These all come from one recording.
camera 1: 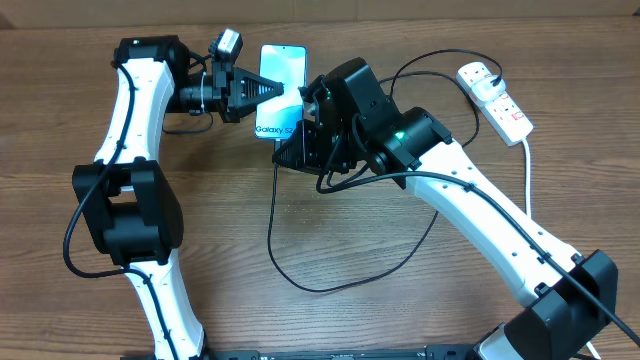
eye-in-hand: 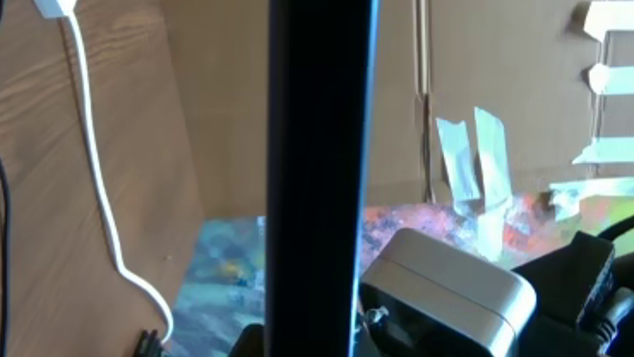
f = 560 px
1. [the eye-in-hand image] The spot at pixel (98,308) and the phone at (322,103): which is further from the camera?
spot at pixel (98,308)
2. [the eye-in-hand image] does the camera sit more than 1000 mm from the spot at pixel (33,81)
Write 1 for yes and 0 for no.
0
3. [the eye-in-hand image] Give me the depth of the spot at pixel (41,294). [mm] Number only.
483
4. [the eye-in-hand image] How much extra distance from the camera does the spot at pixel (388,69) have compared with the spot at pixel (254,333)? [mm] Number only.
887
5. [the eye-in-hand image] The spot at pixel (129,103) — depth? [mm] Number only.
732
